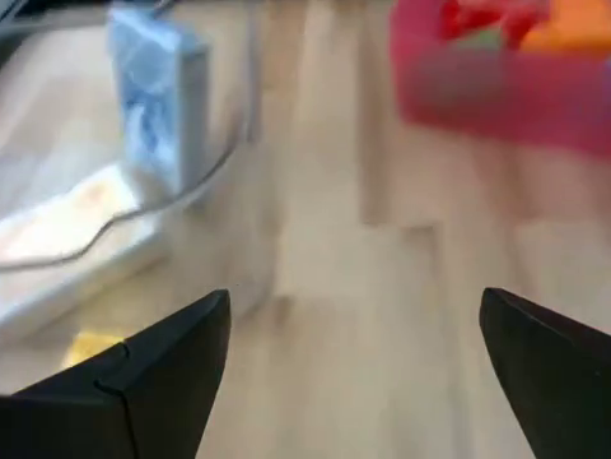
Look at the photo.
The z-distance from the camera to point column 41, row 117 is 32.5cm.
Between point column 406, row 353 and point column 256, row 23, the one that comes first in depth is point column 406, row 353.
Measured from the camera, the closer of point column 287, row 270 and point column 480, row 129 is point column 287, row 270.
The estimated distance from point column 122, row 274 to point column 256, row 23 is 26.4cm.
Relative to the camera, point column 592, row 332 sits at a depth of 7.7cm.
The depth at point column 122, row 274 is 22.5cm.
The distance separating point column 41, row 117 and point column 480, row 129 is roughly 32.3cm.
